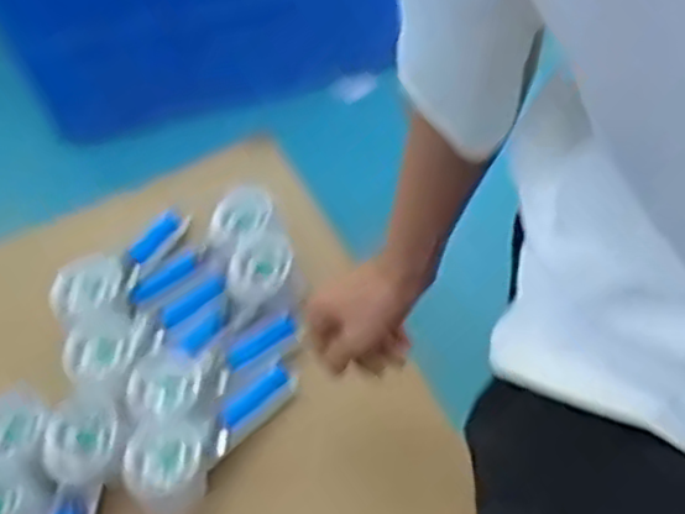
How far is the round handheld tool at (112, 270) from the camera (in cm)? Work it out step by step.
Edge pixels: (49, 300), (191, 221)
Actual span across the line of sight ≈ 15.5 cm
Span in the image = √((191 - 49)² + (300 - 221)²) = 162 px
Focal length ≈ 890 px
Distance from the camera = focal length · actual span / span in the image = 890 · 15.5 / 162 = 85.2 cm
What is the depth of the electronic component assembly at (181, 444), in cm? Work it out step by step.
Edge pixels: (281, 362), (149, 512)
Actual span across the line of sight ≈ 16.8 cm
Span in the image = √((281 - 149)² + (512 - 362)²) = 200 px
Distance from the camera = focal length · actual span / span in the image = 890 · 16.8 / 200 = 74.8 cm
